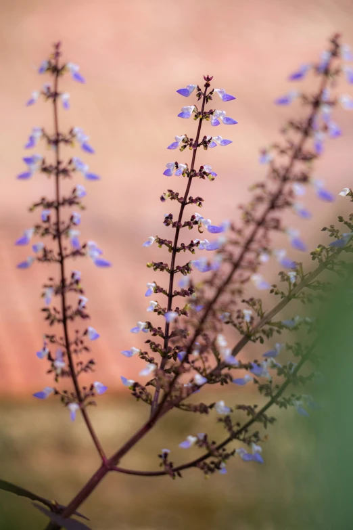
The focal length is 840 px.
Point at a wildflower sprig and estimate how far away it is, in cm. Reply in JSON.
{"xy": [59, 256], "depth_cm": 32.7}
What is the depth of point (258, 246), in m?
0.293
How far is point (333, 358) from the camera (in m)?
0.277
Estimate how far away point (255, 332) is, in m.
0.336
